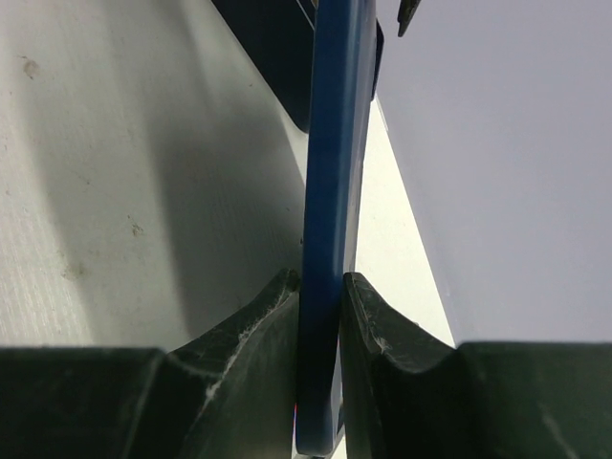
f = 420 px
Question: How far into the scene is pixel [318, 358], counting from the camera?
Answer: 5 inches

Question: How far into the scene is the lid @ [331, 191], counting from the camera?
Answer: 4 inches

Question: How far into the scene is pixel [462, 190], counting from the camera?
Answer: 22 inches

Question: How far into the scene is pixel [271, 54], counting from the camera?
Answer: 12 inches

Question: How far into the scene is pixel [267, 216], counting from the camera?
Answer: 10 inches

Question: How far into the scene is pixel [404, 122], counting from the camera?
Answer: 23 inches

